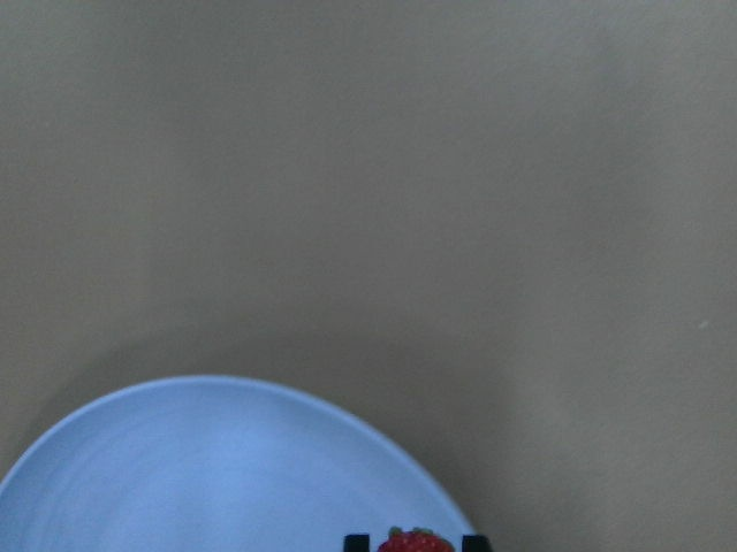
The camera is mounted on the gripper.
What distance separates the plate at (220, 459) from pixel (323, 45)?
18.3 cm
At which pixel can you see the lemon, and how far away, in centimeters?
I can't tell, because I don't see any lemon.
